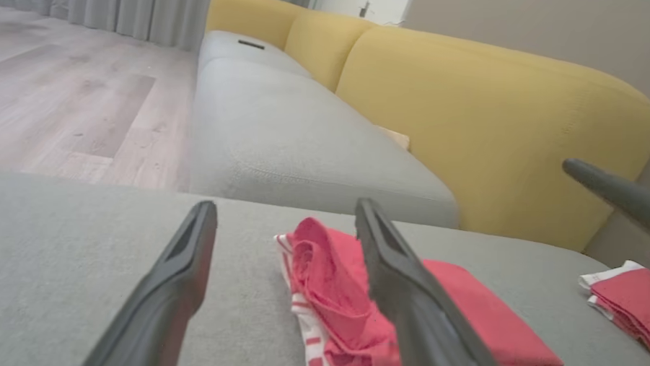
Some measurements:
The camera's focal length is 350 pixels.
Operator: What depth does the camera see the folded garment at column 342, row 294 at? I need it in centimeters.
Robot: 24.1 cm
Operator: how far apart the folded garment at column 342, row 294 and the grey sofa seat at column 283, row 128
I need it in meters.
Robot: 0.588 m
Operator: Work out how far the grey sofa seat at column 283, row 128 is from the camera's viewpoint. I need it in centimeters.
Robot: 78.5 cm
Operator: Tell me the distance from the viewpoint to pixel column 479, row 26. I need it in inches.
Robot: 55.4 in
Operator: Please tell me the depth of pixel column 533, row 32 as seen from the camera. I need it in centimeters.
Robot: 118.7 cm
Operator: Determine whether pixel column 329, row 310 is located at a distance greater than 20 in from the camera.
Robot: nope
